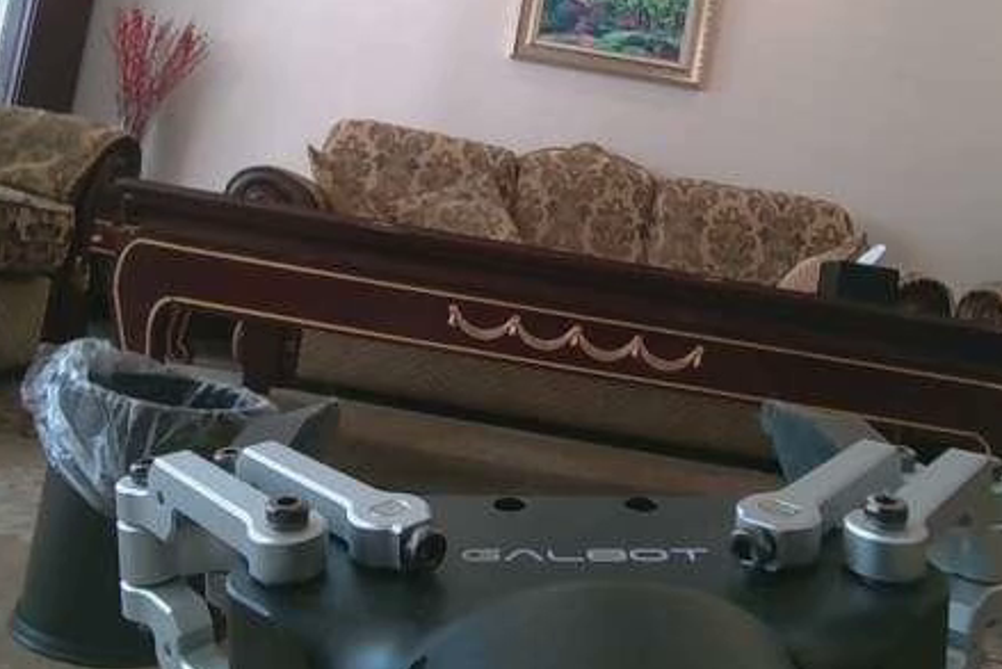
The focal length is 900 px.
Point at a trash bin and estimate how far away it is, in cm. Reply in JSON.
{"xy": [106, 407], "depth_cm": 90.5}
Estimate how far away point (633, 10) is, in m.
3.756
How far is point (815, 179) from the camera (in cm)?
369.2
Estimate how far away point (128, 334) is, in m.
1.601
